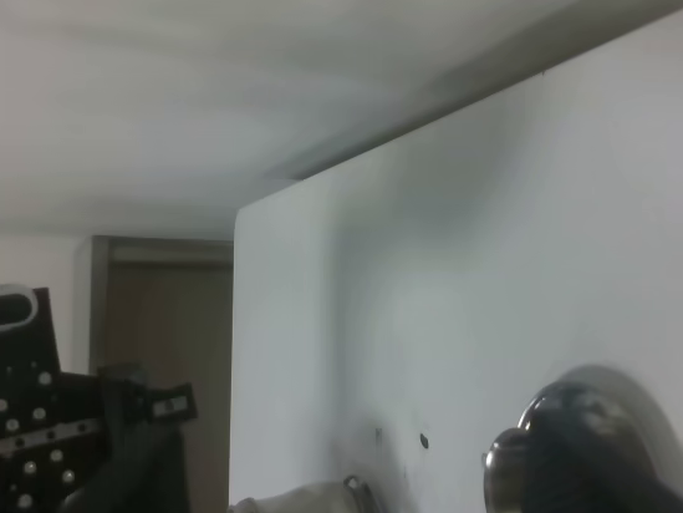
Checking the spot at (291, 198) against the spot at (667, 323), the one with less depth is the spot at (667, 323).
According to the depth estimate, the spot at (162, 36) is 42.3 cm from the camera.
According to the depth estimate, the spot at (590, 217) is 36.4 cm from the camera.
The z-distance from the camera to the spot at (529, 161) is 41.2 cm.
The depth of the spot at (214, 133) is 60.4 cm.
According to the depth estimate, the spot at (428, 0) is 37.7 cm from the camera.
